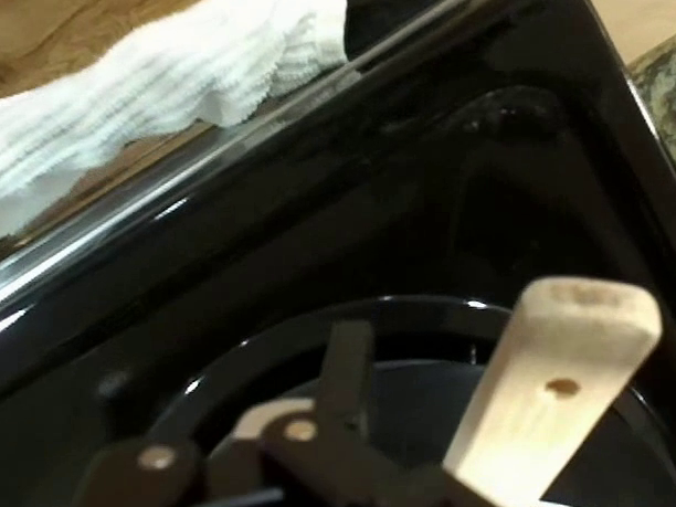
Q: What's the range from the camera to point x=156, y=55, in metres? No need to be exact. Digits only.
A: 0.35
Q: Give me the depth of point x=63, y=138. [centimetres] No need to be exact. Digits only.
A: 36
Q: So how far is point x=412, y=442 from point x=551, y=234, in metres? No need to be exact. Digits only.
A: 0.09
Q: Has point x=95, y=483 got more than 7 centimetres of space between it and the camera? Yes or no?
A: Yes
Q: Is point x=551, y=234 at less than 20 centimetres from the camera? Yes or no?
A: No
